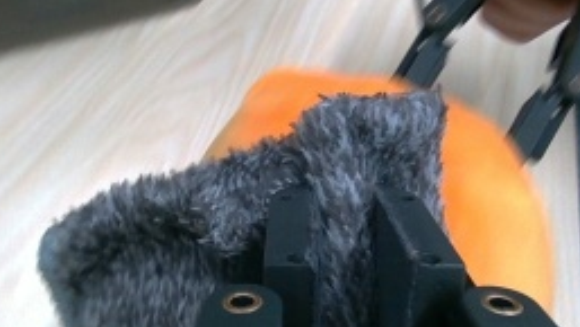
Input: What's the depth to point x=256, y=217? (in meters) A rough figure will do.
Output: It's about 0.09 m away.
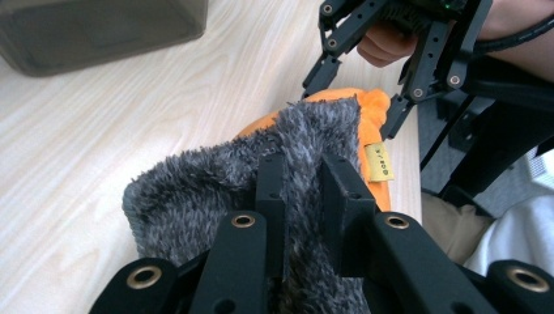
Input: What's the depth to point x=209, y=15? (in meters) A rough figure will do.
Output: It's about 0.37 m away.
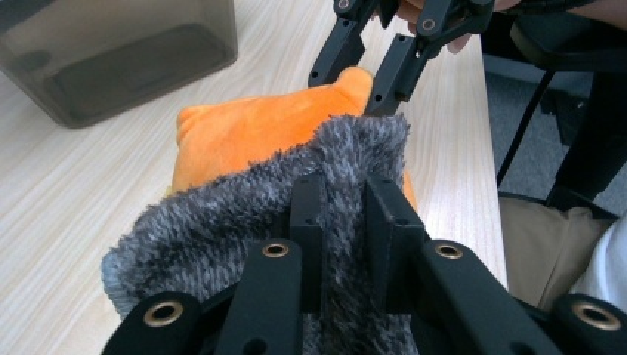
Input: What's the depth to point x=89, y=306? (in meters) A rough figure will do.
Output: It's about 0.21 m away.
